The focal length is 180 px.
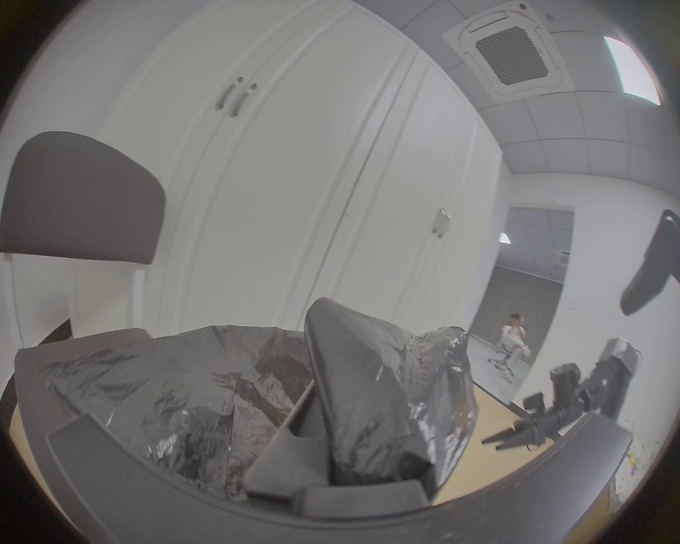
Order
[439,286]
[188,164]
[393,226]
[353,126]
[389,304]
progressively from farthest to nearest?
[439,286]
[389,304]
[393,226]
[353,126]
[188,164]

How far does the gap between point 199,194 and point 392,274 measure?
0.624 meters

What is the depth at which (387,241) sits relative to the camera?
1.942ft

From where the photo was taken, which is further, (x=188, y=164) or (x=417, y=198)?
(x=417, y=198)

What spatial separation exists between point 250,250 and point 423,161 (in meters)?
0.650

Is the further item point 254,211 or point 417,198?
point 417,198

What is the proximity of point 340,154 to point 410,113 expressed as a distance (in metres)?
0.347

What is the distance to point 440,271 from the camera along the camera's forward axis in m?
0.738

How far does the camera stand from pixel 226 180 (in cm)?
37.2

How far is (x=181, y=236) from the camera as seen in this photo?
0.360 metres

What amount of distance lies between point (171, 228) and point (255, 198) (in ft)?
0.745

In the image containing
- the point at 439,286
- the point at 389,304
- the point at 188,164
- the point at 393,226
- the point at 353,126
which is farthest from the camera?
the point at 439,286

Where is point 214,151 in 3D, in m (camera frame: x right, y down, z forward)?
(-0.300, -0.293, 0.340)

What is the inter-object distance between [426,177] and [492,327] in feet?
19.461

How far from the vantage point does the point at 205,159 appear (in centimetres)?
33.7

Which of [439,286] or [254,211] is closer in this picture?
[254,211]

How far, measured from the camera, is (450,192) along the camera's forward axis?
0.655 metres

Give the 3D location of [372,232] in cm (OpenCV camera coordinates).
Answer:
(10.5, -12.6, 56.2)

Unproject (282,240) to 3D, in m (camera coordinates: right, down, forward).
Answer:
(-0.149, -0.085, 0.463)

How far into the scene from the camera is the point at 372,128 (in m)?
0.470

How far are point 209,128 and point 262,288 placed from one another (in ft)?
1.451

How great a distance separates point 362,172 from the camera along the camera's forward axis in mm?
499

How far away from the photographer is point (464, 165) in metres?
0.655
